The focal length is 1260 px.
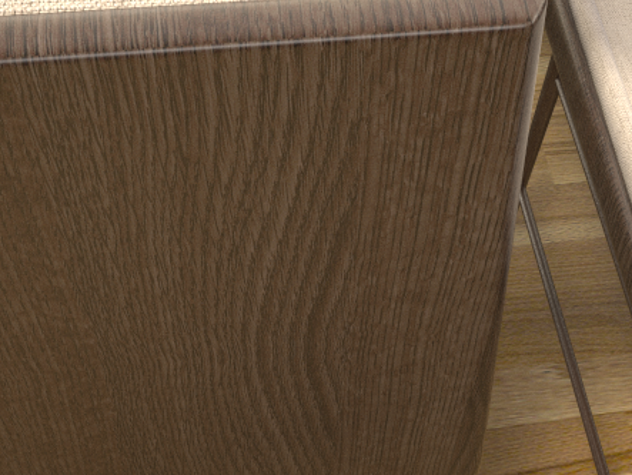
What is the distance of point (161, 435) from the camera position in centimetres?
76

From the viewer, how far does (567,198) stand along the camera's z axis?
1.58m

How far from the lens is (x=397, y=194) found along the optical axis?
1.86ft

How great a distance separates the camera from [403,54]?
19.0 inches

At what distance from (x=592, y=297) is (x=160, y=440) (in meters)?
0.84

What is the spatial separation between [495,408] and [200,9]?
997mm

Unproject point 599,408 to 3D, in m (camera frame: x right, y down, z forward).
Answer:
(0.32, 0.19, 1.40)

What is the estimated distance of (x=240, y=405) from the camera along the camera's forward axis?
0.74 metres

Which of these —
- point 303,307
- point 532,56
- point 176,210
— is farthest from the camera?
point 303,307

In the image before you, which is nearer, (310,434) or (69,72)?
(69,72)

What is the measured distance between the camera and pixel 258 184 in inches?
21.5

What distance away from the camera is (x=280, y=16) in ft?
1.55

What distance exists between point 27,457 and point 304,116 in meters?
0.34

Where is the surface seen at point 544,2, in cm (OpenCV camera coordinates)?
(9, -9, 48)

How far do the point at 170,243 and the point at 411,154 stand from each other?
0.12 metres

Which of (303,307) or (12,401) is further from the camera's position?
(12,401)

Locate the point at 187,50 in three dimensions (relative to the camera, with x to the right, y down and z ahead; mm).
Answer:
(-46, -68, 467)

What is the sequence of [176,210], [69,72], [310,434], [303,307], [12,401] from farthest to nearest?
[310,434] > [12,401] > [303,307] > [176,210] > [69,72]

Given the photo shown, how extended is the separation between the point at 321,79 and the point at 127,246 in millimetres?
137

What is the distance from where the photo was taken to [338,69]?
49cm

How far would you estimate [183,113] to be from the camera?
1.63 feet

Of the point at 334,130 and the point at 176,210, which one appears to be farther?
the point at 176,210

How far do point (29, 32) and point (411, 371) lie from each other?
13.5 inches
